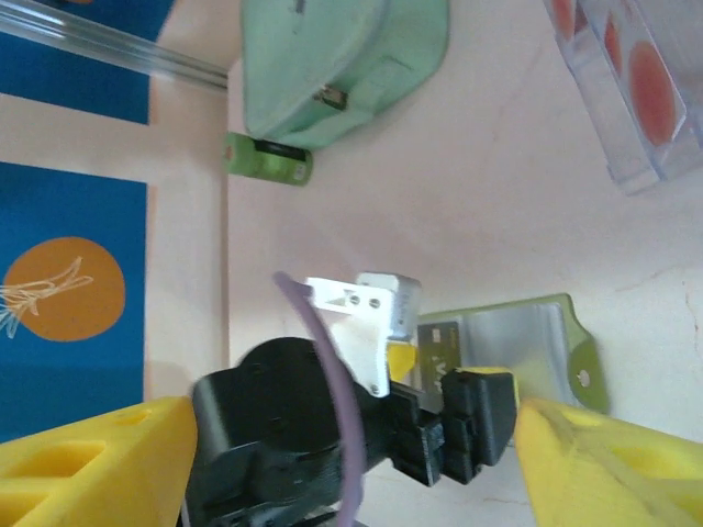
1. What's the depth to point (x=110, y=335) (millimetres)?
687 mm
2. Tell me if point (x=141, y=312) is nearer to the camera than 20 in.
no
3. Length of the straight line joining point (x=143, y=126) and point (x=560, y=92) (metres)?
0.710 m
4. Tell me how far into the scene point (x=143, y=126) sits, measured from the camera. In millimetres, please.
771 mm
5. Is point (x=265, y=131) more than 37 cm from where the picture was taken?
yes
